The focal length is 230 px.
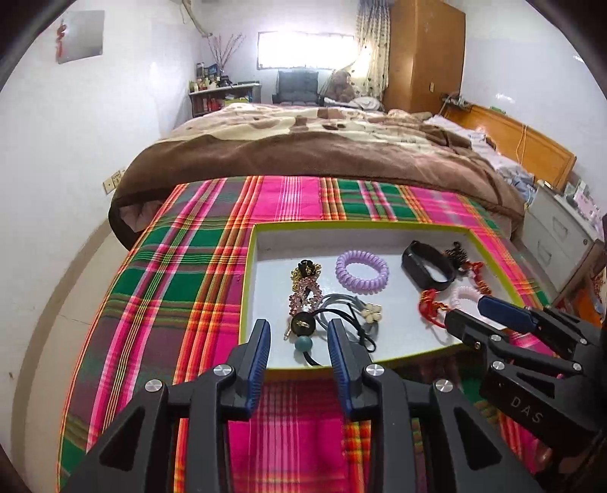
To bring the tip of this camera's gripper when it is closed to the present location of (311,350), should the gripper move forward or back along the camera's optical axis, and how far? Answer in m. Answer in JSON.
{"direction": "forward", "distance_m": 0.041}

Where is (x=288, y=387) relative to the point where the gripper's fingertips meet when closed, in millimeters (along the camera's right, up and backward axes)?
(-9, -52, -20)

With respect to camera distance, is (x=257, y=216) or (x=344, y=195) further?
(x=344, y=195)

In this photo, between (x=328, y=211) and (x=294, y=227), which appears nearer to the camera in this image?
(x=294, y=227)

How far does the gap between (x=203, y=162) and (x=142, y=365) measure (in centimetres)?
62.4

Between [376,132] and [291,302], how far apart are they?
1.057m

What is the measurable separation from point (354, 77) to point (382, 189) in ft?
8.659

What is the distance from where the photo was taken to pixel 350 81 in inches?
78.52

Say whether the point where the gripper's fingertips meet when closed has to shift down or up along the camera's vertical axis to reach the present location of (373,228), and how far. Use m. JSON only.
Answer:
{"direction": "up", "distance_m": 0.075}

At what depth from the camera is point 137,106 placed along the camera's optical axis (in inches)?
44.14

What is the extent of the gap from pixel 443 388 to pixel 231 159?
70.7cm

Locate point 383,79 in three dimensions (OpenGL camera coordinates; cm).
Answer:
(95.0, 213.4, -191.8)

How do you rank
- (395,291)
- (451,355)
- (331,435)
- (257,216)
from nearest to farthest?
(331,435) → (451,355) → (395,291) → (257,216)

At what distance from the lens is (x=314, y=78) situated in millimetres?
1992

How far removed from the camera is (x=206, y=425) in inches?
1.98

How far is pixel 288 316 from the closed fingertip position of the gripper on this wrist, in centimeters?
6.4

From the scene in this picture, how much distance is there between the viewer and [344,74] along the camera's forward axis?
192.2 cm

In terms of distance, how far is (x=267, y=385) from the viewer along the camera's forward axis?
0.494 feet

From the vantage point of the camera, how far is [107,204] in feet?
3.555

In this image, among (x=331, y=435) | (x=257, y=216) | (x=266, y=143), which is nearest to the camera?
(x=331, y=435)

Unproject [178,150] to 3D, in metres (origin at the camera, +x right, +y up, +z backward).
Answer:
(-0.398, 0.373, -0.614)

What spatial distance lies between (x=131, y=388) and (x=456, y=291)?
12.44 inches

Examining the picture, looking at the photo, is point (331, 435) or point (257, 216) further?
point (257, 216)

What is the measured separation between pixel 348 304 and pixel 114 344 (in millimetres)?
221

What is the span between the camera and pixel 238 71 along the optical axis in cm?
196.0

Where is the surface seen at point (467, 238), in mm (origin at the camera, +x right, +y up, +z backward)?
(224, 36, -255)

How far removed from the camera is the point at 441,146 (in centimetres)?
95.4
